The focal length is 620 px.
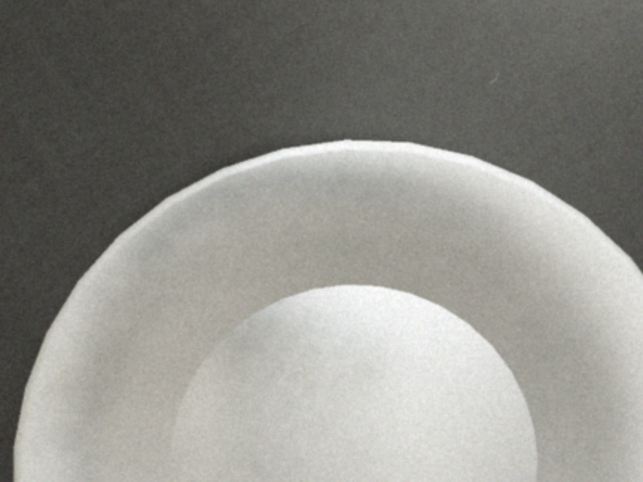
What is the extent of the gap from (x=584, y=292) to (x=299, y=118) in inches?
4.35

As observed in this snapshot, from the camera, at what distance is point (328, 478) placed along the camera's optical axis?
223mm

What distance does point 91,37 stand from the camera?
21.2 cm

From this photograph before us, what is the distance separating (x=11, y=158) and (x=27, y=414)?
0.09 meters

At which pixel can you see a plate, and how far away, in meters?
(365, 391), 0.222 meters

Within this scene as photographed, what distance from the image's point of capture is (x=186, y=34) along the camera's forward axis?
213 millimetres

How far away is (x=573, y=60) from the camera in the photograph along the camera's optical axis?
22.2 centimetres

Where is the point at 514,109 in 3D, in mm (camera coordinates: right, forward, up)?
(66, 222, 46)

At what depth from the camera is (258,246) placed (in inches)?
8.20

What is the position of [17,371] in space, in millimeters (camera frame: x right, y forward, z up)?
(-111, 218, -48)

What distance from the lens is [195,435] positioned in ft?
0.72

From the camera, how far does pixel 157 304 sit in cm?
20.5

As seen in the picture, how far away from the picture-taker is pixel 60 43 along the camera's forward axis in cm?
21.1
